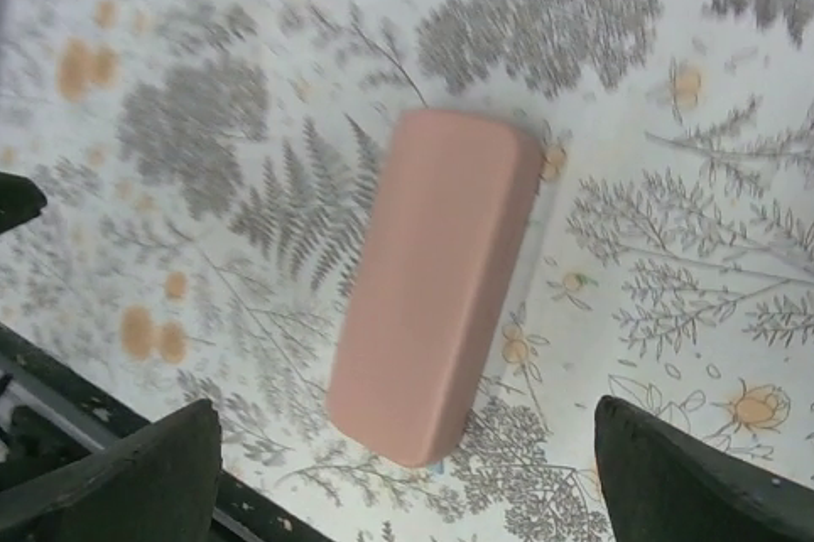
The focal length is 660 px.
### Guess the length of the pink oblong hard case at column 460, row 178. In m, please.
about 0.162 m

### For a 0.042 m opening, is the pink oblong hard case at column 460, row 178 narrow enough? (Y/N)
N

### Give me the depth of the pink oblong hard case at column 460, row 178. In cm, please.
about 29.0 cm

